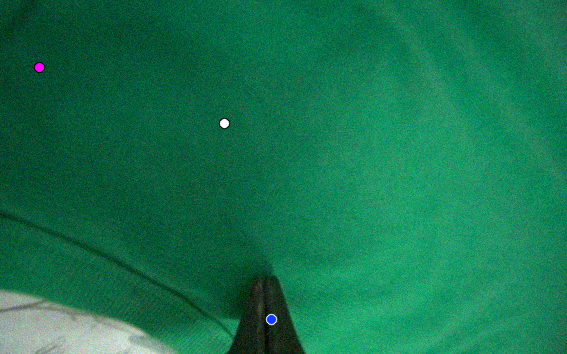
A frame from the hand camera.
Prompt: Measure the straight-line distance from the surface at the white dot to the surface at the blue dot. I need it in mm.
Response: 69 millimetres

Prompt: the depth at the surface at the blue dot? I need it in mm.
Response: 67 millimetres

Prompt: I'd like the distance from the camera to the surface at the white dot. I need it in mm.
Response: 80 millimetres

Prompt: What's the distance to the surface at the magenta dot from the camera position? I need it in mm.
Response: 65 millimetres

